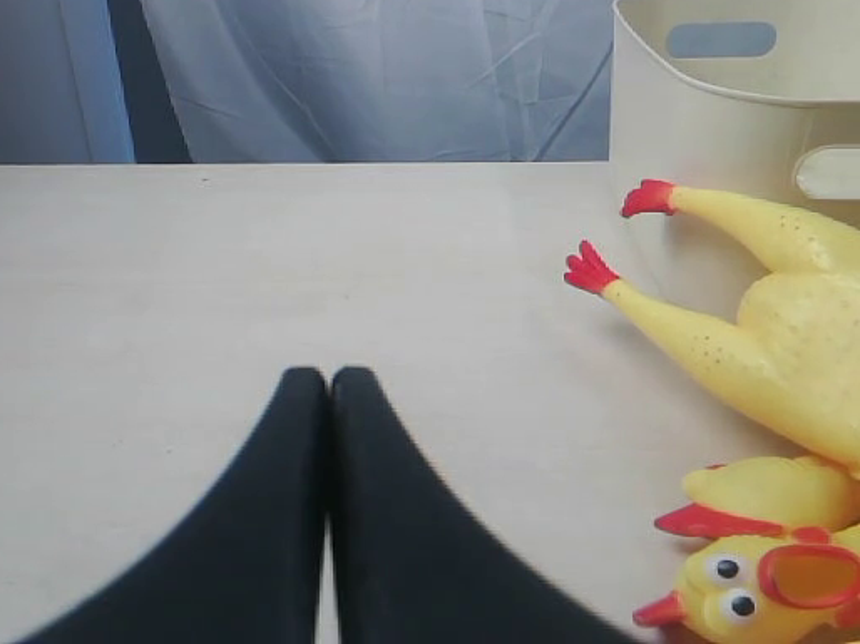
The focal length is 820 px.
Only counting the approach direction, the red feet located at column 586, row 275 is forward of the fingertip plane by 30.8 cm.
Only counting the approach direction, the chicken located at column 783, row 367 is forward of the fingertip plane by 18.4 cm.
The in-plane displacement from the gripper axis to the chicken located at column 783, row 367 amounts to 18.0 cm to the right and 10.3 cm down.
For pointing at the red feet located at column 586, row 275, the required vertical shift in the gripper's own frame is down.
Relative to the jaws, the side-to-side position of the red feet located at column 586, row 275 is 14.2 cm to the right.
